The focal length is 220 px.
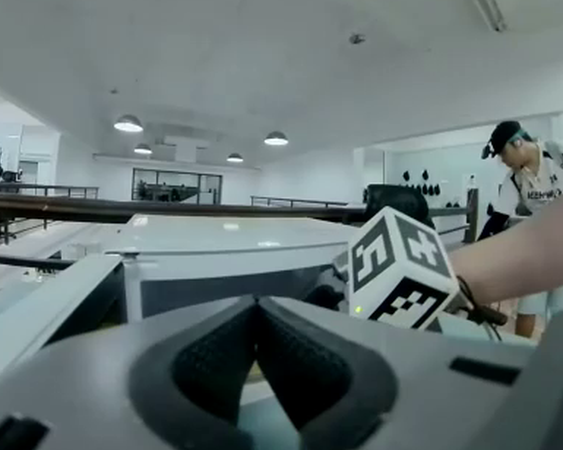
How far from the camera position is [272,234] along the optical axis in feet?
1.159

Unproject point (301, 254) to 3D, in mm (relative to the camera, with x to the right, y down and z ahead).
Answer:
(28, 40, 299)

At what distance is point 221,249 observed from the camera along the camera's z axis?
24.5 centimetres

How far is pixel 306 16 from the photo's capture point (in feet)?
7.261

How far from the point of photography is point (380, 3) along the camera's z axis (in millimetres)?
1860

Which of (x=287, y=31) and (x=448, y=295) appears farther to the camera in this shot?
(x=287, y=31)

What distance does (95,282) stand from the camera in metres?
0.117

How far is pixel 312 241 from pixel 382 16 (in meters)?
3.546

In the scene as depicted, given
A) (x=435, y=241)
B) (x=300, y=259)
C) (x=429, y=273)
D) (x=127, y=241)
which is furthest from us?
(x=300, y=259)

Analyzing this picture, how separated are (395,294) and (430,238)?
0.226 feet

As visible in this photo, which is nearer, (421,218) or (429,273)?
(429,273)

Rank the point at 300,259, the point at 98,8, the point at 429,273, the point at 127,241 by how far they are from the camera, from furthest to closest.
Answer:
the point at 98,8, the point at 300,259, the point at 127,241, the point at 429,273

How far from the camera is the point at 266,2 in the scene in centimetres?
197.7

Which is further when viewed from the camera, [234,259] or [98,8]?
[98,8]

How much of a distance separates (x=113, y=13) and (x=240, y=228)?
3754mm

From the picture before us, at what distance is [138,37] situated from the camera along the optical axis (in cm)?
218.8

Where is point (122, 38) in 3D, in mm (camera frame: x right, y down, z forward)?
(-2421, -2790, 2106)

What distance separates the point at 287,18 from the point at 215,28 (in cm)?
107.8

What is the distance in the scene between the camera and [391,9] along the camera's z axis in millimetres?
1918

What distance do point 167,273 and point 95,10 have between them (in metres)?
3.806

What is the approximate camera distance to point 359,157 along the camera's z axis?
15.729 ft

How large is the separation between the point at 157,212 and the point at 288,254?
0.557 m

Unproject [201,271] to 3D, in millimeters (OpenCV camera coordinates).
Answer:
(-87, 52, 233)
